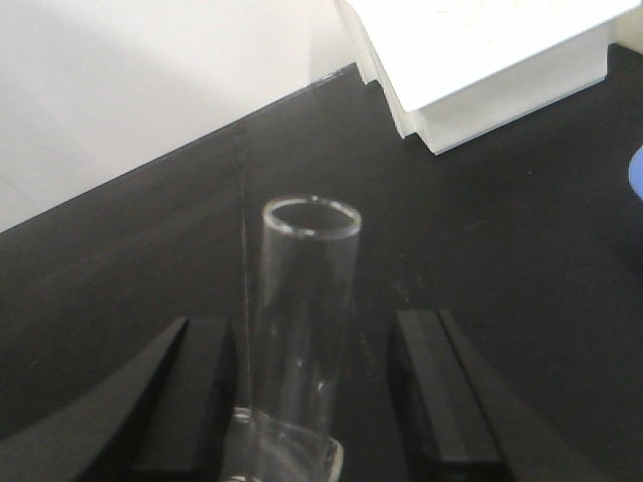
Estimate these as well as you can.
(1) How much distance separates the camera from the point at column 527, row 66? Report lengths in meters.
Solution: 0.325 m.
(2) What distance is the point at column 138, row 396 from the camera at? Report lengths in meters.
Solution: About 0.077 m from the camera.
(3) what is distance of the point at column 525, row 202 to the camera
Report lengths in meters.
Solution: Depth: 0.303 m.
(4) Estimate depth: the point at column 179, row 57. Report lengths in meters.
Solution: I'd say 0.567 m.
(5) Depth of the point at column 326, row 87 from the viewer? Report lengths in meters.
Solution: Maybe 0.593 m.
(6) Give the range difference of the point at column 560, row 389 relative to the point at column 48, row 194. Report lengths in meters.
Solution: Around -0.428 m, I think.
